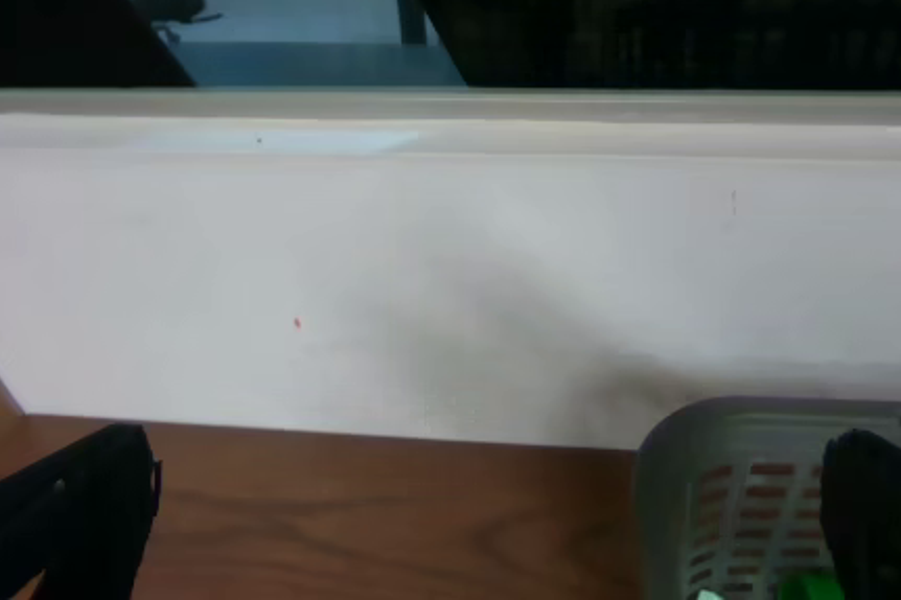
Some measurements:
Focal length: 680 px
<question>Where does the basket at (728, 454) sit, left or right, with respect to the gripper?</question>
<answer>right</answer>
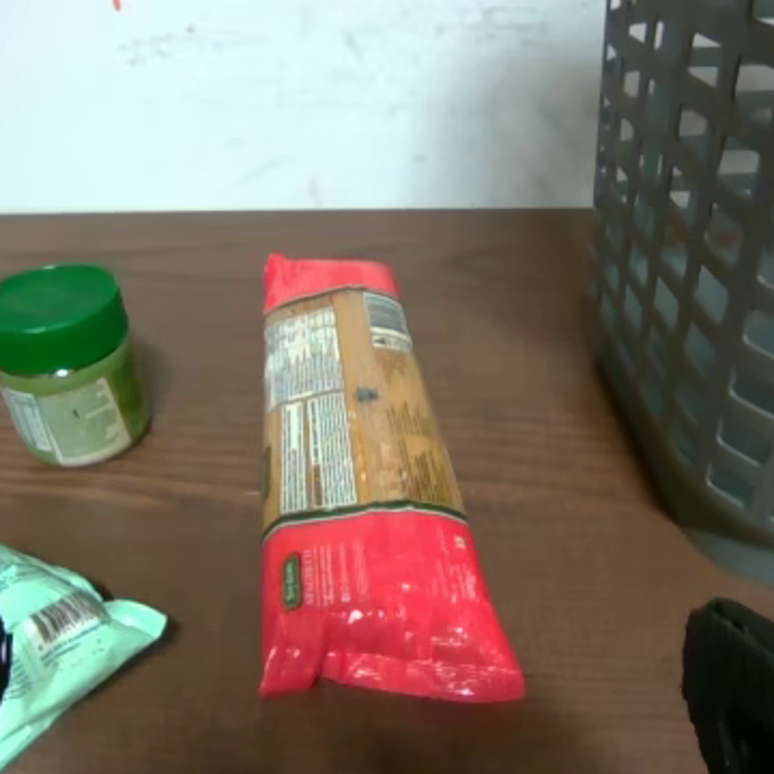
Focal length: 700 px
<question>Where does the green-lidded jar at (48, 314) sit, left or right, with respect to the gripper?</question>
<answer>left</answer>
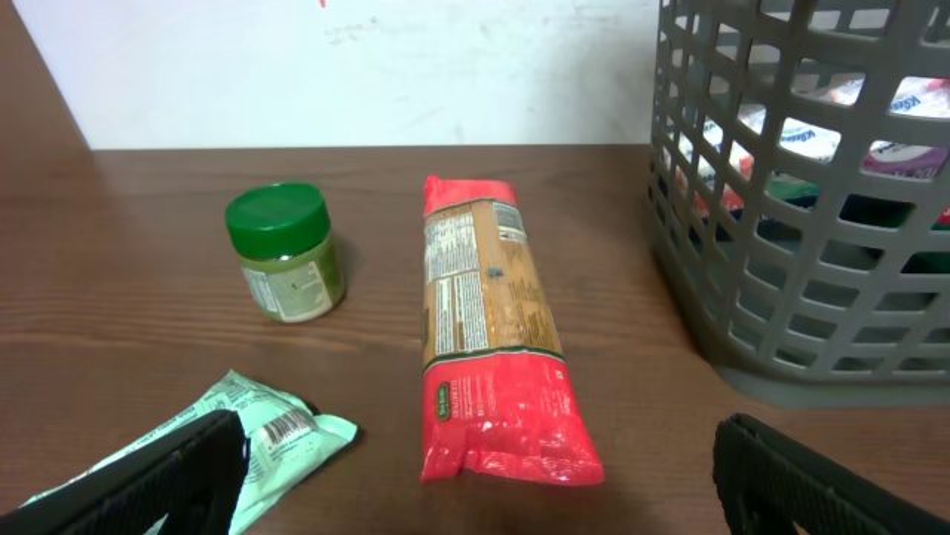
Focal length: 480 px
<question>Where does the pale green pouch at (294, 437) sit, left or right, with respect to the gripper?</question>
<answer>left</answer>
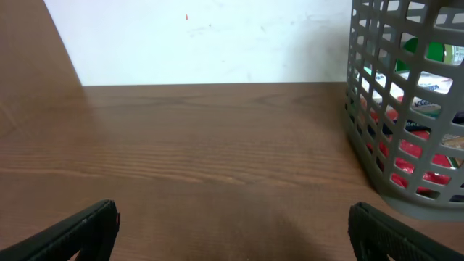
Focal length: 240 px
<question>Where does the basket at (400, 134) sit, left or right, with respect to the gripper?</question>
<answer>right</answer>
